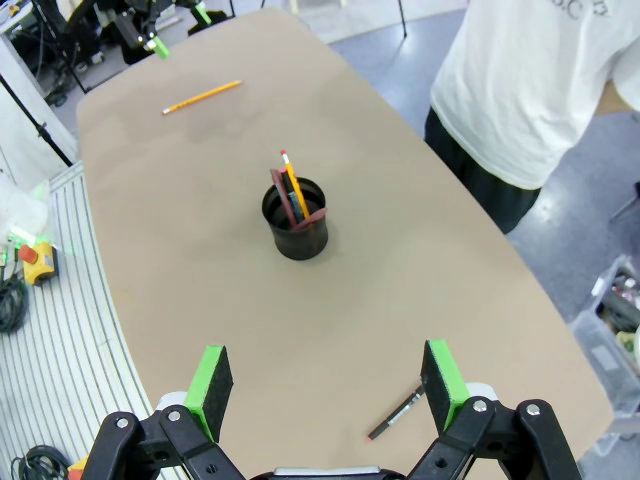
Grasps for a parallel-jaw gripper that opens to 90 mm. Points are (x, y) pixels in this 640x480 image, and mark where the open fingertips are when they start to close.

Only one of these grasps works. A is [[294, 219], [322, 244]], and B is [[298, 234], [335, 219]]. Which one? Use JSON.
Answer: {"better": "A", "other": "finger_hits_object"}

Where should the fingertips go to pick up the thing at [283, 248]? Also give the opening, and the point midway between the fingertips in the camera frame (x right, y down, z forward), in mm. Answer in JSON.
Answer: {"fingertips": [[270, 241], [331, 218]], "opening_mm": 86, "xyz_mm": [-24, -26, 475]}

